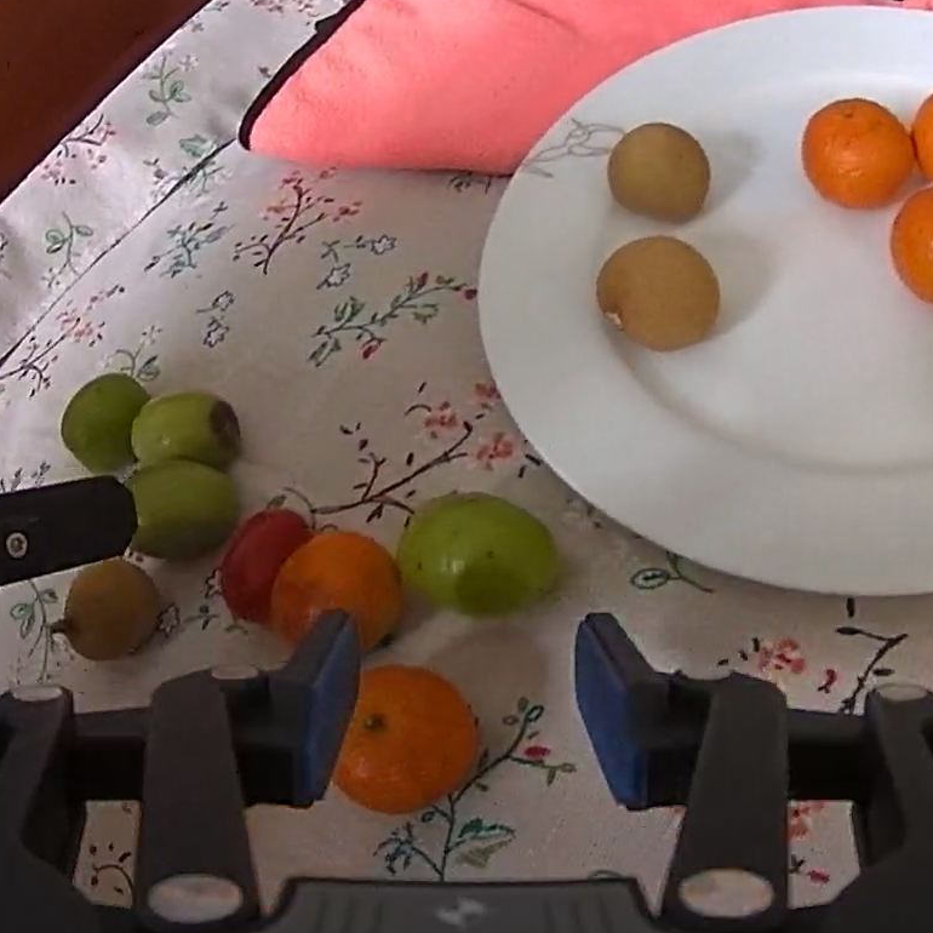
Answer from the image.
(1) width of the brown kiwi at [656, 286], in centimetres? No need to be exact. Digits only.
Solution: 3
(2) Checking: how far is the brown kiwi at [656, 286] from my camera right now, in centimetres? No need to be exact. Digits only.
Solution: 21
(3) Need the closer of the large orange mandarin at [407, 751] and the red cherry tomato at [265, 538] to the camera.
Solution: large orange mandarin
